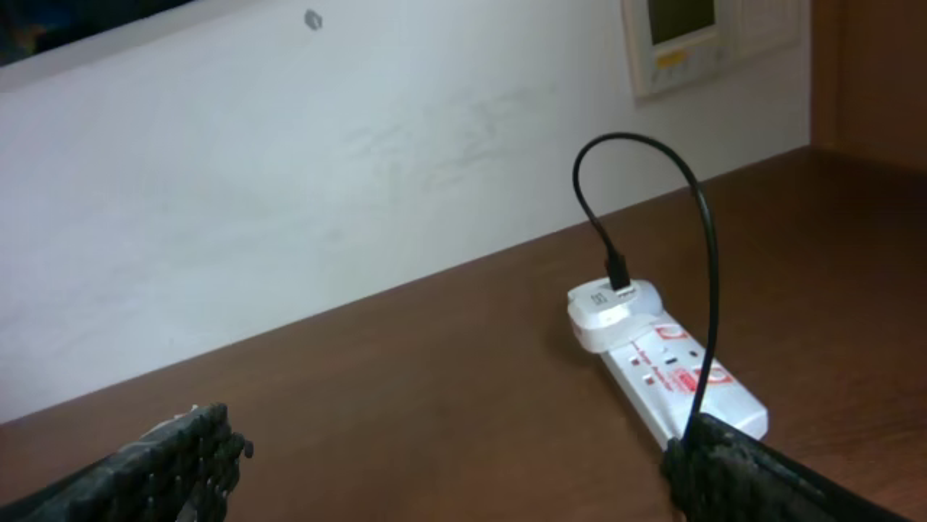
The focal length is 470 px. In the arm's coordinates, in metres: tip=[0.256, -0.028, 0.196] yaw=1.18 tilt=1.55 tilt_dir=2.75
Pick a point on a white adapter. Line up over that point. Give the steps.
White adapter: pixel (626, 331)
Where the gripper would land: below the image
Gap right in the image ≈ 0.082 m
Gap up in the image ≈ 0.235 m
Image right, in the arm's axes = (cos(yaw), sin(yaw)) = (cos(1.18), sin(1.18)) = (0.381, 0.925)
Image up, in the arm's axes = (-sin(yaw), cos(yaw)) = (-0.925, 0.381)
Move = gap right × image right + gap up × image up = 0.082 × (0.381, 0.925) + 0.235 × (-0.925, 0.381) = (-0.186, 0.165) m
New position = tip + move = (0.256, -0.028) + (-0.186, 0.165) = (0.070, 0.137) m
Length of the move = √((-0.186)² + 0.165²) = 0.249 m
Lined up already (within 0.02 m)? 0.249 ≥ 0.02, so no
